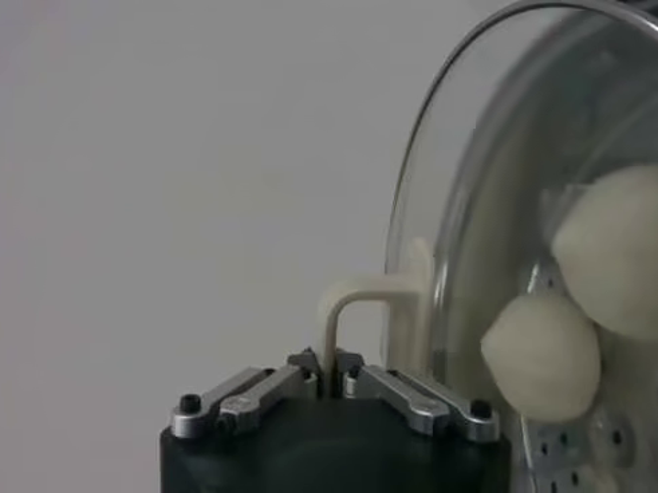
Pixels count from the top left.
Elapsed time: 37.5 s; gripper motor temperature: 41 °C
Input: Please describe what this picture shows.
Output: A robotic gripper is holding a pale hooked handle on the side of a clear, round container with rounded white items inside, against a plain light grey background.
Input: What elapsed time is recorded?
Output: The recorded elapsed time is 37.5 s.
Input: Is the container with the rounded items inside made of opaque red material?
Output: No, it is transparent.
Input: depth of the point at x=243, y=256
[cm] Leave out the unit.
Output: 50.2
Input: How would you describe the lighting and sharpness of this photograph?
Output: Dim and rather blurry.
